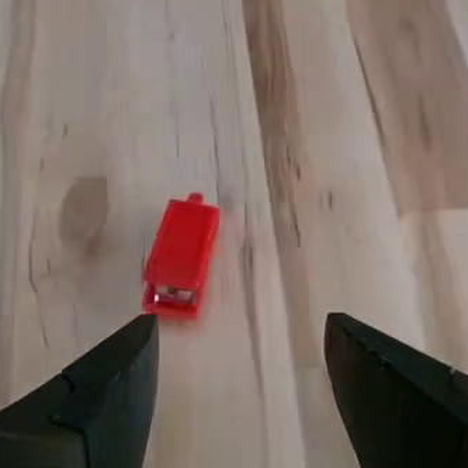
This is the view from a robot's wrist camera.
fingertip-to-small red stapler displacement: Left by 0.018 m; up by 0.008 m; forward by 0.025 m
